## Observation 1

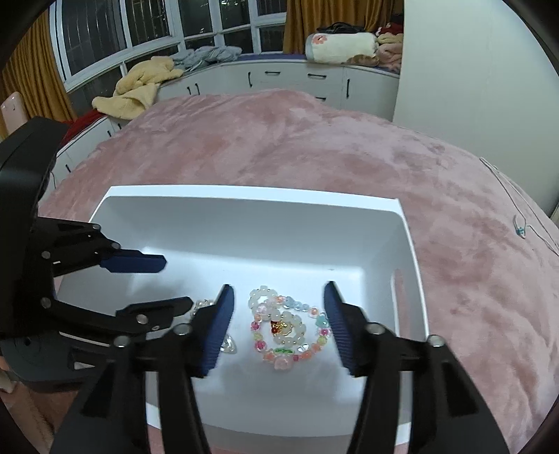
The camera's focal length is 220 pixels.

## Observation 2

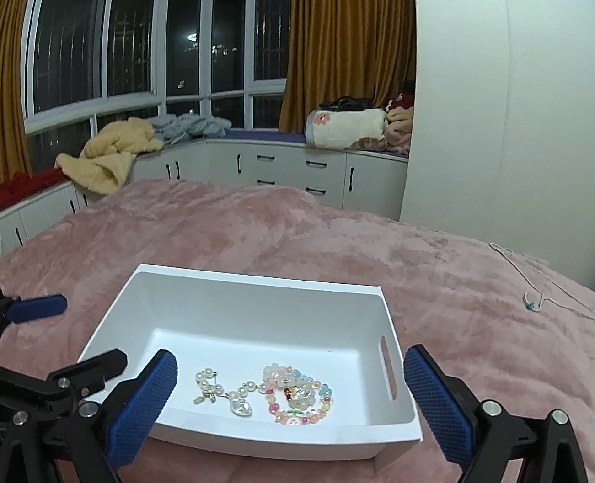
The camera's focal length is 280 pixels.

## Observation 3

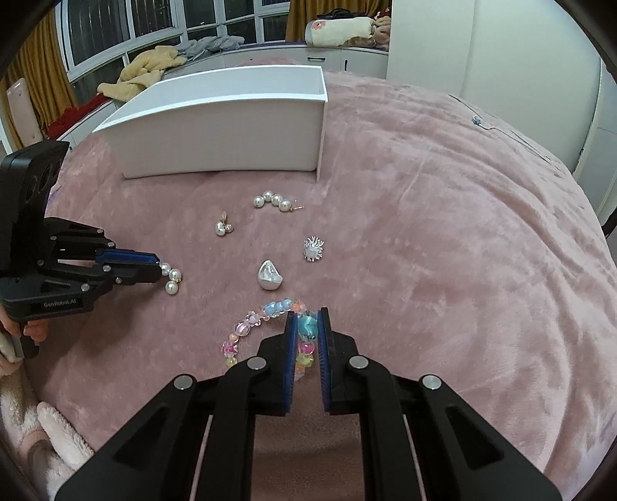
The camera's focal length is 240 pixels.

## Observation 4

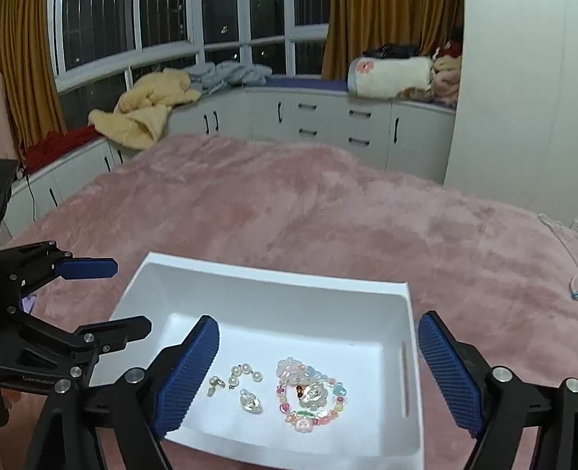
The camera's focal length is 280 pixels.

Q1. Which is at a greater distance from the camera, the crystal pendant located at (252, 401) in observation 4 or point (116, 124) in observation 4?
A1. Point (116, 124) in observation 4 is the more distant one.

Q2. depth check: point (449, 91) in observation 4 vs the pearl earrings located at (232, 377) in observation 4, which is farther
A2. It would be point (449, 91) in observation 4.

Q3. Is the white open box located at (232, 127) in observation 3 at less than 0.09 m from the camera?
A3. No

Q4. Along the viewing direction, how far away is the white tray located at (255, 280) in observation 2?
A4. It's 0.301 m away.

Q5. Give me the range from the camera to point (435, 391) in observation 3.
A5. About 0.061 m.

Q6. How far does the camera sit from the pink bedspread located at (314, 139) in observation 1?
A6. Its depth is about 0.377 m.

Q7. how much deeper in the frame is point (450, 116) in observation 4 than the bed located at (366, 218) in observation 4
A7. Something like 0.629 m.

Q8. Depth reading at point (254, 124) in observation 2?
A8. It's 2.390 m away.

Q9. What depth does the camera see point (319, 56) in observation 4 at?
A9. It's roughly 1.982 m from the lens.

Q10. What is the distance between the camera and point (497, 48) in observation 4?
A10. The camera is 0.615 m from point (497, 48) in observation 4.

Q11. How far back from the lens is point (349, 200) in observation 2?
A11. It's 1.611 m away.

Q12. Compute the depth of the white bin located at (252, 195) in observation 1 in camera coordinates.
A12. I'd estimate 0.165 m.

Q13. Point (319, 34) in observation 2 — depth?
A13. About 1.636 m.

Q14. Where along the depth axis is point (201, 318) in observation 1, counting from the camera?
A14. I'd say 0.085 m.

